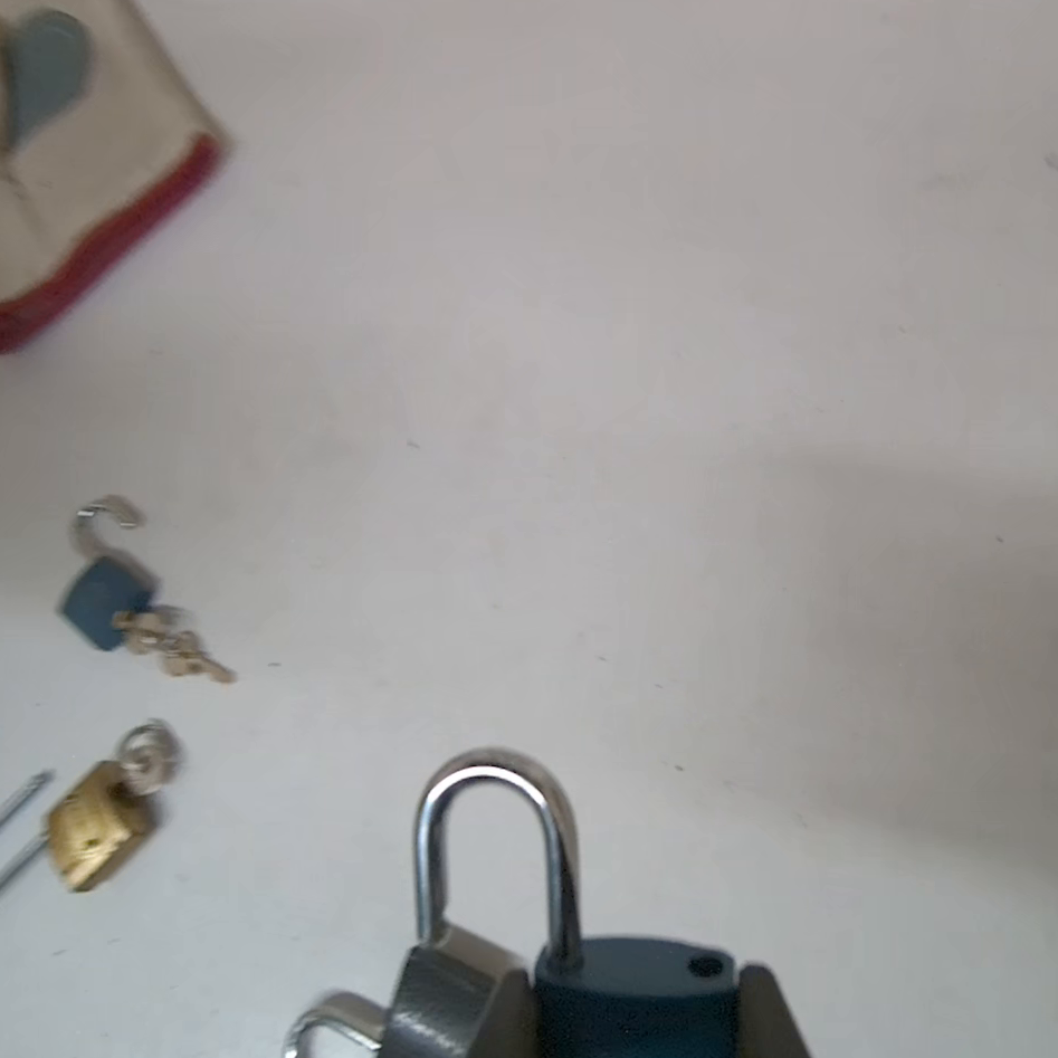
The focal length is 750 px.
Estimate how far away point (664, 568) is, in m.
0.233
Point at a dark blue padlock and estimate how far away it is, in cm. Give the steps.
Position in the image: (116, 589)
Edge pixels: (100, 649), (122, 499)
Span in pixels = √((122 - 100)² + (649 - 499)²) = 152 px
Physical span ≈ 5.8 cm
Depth = focal length · physical span / span in pixels = 750 · 5.8 / 152 = 28.6 cm
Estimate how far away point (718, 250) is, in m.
0.259
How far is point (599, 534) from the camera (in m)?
0.241
